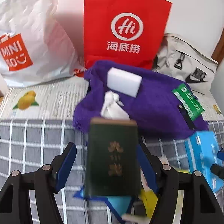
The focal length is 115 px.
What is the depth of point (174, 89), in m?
0.339
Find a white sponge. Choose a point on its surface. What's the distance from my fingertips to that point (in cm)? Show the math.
Where the fingertips would meet: pixel (106, 145), depth ~ 13.1 cm
White sponge: pixel (124, 82), depth ~ 26.9 cm
Forward = object depth - fingertip depth = 26.9 - 13.1 = 13.8 cm
Right of the fingertips ~ 4.4 cm
Down from the fingertips ~ -11.3 cm
Distance = sqrt(forward**2 + right**2 + down**2) = sqrt(13.8**2 + 4.4**2 + (-11.3)**2) = 18.4 cm
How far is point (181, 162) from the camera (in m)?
0.212
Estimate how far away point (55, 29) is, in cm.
18.4
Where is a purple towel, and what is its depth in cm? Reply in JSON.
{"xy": [155, 105], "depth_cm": 29.1}
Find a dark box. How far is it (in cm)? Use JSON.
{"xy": [112, 159], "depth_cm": 14.9}
